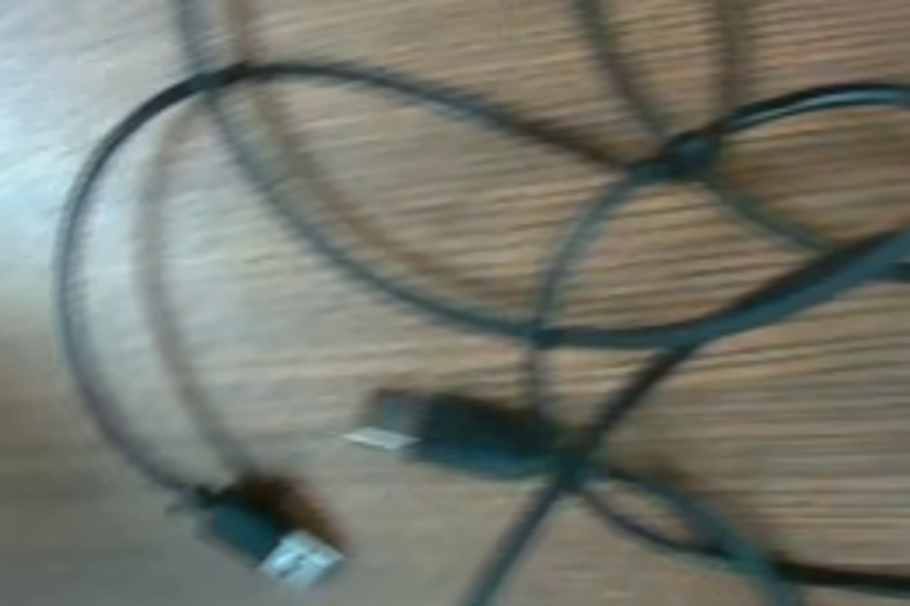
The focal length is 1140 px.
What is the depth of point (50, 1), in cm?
25.5
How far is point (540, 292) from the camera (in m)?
0.238
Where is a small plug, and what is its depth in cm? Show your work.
Pixel: (467, 436)
Edges: (364, 411), (552, 454)
Apparent size = sqrt((552 - 364)^2 + (454 - 411)^2) = 193 px
Actual size: about 4.2 cm
Depth = focal length * actual size / apparent size = 1140 * 4.2 / 193 = 24.8 cm
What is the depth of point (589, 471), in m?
0.243
